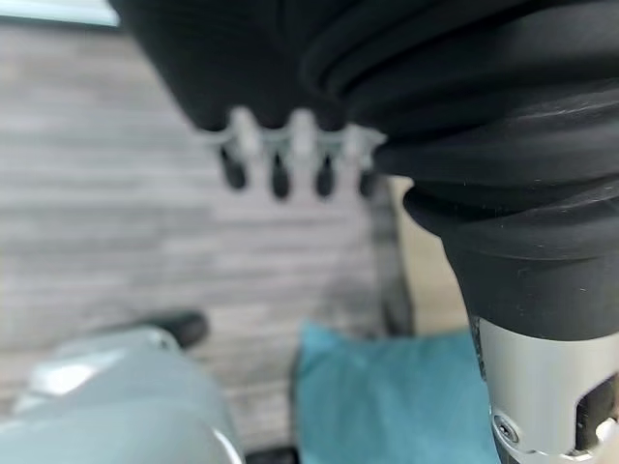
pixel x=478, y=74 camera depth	5.5 cm
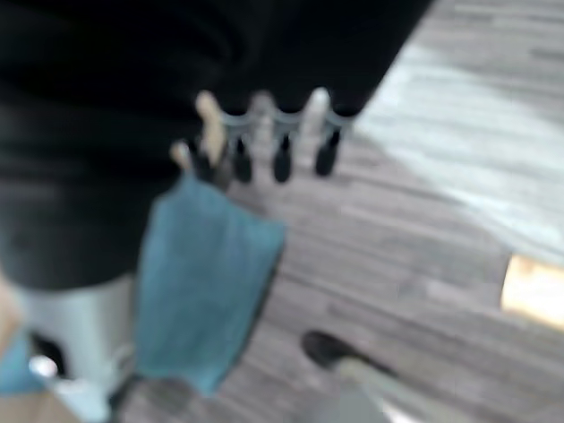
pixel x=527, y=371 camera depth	44.9 cm
